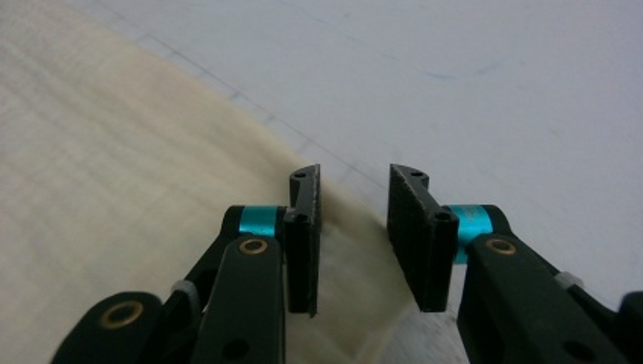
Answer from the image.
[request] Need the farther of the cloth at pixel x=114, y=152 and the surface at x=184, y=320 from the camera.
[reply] cloth at pixel x=114, y=152
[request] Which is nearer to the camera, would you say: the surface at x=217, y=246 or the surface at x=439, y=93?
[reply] surface at x=217, y=246
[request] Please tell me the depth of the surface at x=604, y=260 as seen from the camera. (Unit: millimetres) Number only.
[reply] 109
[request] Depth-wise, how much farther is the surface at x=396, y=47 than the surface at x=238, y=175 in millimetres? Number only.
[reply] 35
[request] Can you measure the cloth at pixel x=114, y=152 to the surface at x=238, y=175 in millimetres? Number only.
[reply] 48
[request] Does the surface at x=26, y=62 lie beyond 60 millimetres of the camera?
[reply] yes
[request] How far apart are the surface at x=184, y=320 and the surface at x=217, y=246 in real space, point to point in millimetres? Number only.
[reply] 17
